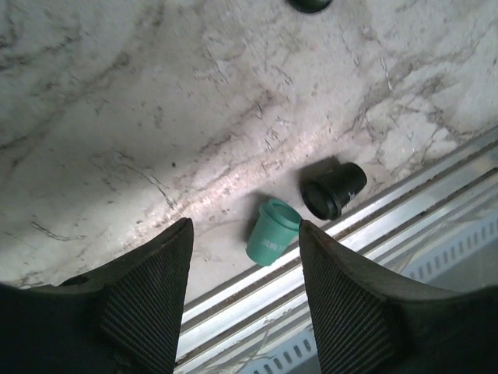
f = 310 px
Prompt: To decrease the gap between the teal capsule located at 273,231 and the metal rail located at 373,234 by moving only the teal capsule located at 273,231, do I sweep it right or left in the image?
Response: Right.

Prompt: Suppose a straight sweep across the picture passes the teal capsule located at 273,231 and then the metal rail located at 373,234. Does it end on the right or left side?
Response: Right.

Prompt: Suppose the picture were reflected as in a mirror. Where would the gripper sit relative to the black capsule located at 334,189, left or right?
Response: Right.

